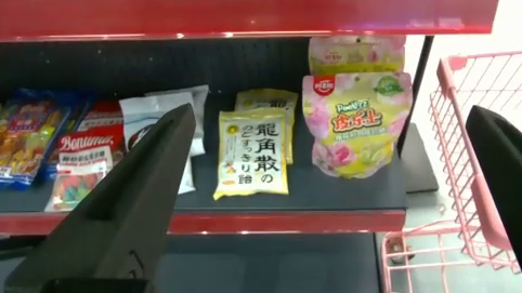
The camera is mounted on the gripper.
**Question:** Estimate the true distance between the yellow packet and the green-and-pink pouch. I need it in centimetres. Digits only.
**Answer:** 20.2

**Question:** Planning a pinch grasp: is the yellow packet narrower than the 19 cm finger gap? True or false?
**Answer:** True.

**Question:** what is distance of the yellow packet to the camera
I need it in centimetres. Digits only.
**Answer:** 66.5

